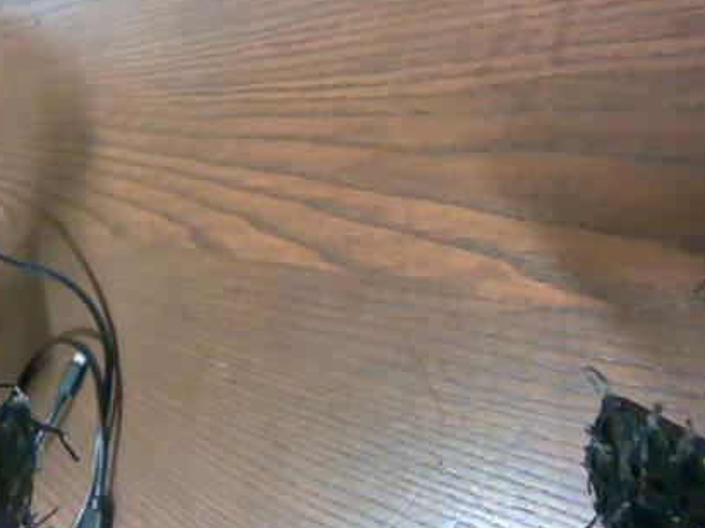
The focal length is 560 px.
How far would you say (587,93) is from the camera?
0.631ft

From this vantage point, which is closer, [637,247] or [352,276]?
[637,247]

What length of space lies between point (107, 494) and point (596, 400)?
249mm

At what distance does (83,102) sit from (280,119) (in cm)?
21.9

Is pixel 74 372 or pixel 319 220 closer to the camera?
pixel 319 220

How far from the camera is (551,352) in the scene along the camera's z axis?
0.182 metres

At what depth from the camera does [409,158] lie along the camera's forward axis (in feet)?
0.745

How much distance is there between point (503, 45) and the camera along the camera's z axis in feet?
0.701

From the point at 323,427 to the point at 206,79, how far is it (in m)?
0.210

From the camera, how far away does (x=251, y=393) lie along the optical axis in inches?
9.73

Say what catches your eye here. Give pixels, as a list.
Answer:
- black cable (108, 378)

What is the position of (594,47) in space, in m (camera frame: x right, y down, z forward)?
(0.081, -0.074, 0.195)

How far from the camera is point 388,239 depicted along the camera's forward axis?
0.735 feet

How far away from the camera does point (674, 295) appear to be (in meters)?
0.167

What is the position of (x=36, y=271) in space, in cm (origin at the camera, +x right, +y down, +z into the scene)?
(-23.2, 0.6, 38.8)

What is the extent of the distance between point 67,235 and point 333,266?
23.4cm

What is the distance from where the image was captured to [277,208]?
0.262m

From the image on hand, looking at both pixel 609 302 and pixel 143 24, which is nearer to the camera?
pixel 609 302
